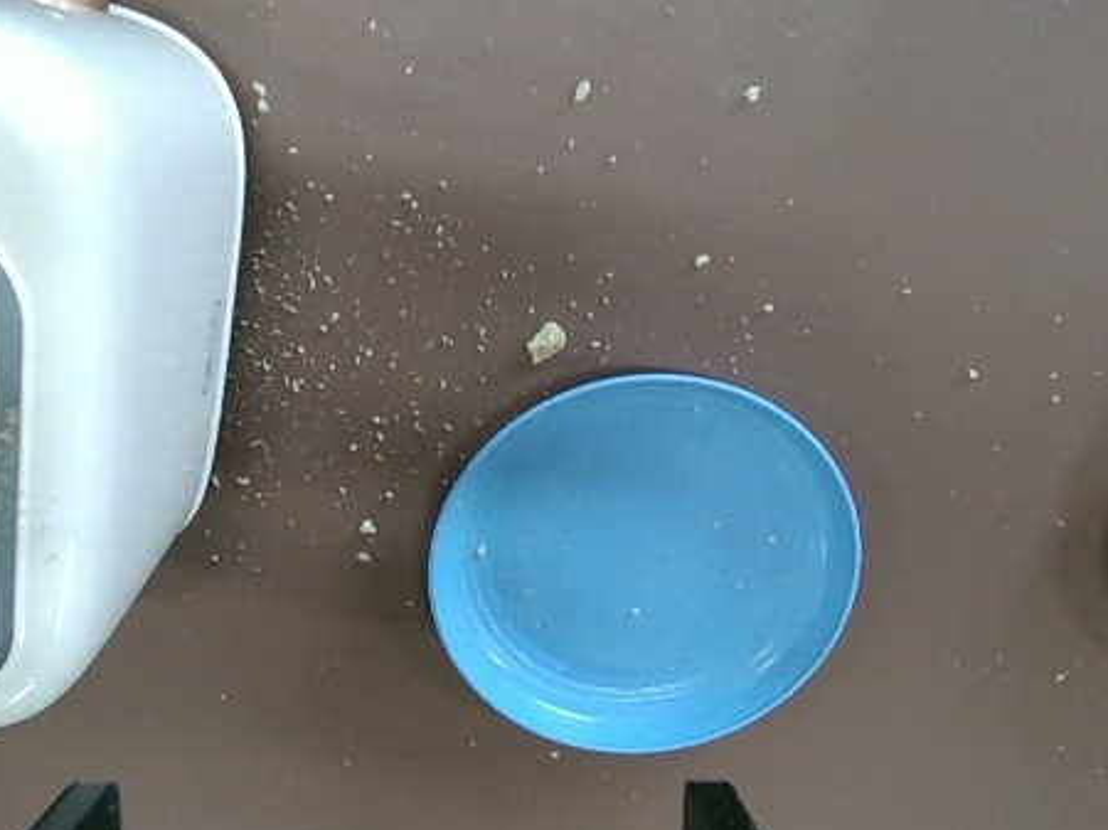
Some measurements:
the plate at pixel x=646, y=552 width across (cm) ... 19.8
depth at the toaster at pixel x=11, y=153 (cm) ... 23.6
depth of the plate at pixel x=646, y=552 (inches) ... 17.8
